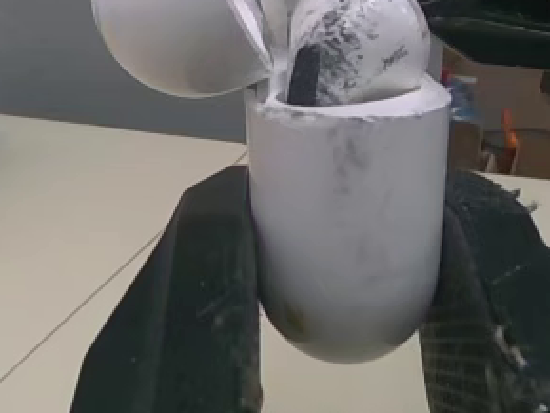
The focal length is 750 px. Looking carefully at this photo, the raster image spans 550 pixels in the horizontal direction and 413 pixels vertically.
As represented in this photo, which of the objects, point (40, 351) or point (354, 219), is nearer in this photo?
point (354, 219)

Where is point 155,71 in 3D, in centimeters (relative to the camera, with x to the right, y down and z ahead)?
(-1.2, -1.3, 7.4)

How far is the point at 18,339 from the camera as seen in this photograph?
0.411m

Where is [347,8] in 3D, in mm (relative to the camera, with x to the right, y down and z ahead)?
(7, -19, 69)

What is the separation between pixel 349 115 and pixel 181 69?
18mm

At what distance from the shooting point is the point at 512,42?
92 mm

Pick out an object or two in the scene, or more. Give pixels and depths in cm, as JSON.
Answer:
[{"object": "earbud case", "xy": [351, 221], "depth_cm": 7.1}]

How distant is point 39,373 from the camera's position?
15.14 inches

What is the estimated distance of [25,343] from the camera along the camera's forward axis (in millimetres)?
407

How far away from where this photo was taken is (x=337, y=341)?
0.257ft

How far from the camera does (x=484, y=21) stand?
88 mm

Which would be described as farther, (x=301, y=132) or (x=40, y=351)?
(x=40, y=351)

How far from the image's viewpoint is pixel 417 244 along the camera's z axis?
74 mm

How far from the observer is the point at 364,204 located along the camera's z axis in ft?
0.231

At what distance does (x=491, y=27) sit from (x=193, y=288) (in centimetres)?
4.9

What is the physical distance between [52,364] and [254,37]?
0.350 meters
